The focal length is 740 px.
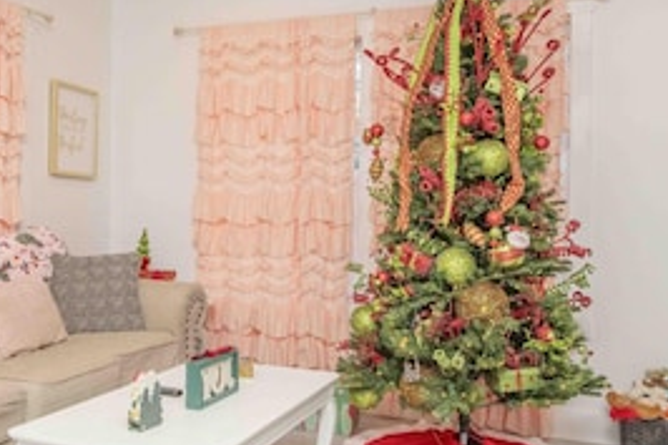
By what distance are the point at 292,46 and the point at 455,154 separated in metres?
1.43

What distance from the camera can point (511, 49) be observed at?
11.2 ft

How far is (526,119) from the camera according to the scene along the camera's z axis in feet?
10.9

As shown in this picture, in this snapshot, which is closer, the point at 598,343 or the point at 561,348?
the point at 561,348

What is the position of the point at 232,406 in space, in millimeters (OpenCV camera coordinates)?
(-343, 603, 2412)

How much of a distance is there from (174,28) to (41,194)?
1360 millimetres

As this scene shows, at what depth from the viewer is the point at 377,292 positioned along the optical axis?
3329 millimetres

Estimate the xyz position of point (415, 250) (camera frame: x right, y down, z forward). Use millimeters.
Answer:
(313, 118, 3281)

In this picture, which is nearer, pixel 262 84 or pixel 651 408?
pixel 651 408

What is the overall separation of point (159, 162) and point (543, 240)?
2.35m

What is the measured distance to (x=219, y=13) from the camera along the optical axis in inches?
176

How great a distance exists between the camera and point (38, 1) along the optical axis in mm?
3916

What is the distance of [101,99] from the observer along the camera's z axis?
4524mm

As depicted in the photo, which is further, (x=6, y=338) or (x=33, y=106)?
(x=33, y=106)

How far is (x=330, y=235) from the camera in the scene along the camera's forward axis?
4.20 m

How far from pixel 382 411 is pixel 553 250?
138 centimetres

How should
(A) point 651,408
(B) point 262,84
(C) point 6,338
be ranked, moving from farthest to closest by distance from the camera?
(B) point 262,84 > (A) point 651,408 > (C) point 6,338

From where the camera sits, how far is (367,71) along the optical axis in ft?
13.8

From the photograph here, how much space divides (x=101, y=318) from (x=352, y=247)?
1442 millimetres

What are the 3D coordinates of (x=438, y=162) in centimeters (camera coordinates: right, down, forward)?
(41, -26, 337)

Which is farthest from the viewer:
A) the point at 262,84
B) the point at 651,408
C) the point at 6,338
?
the point at 262,84

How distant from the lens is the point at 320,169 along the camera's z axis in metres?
4.21

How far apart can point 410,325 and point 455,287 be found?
246 mm
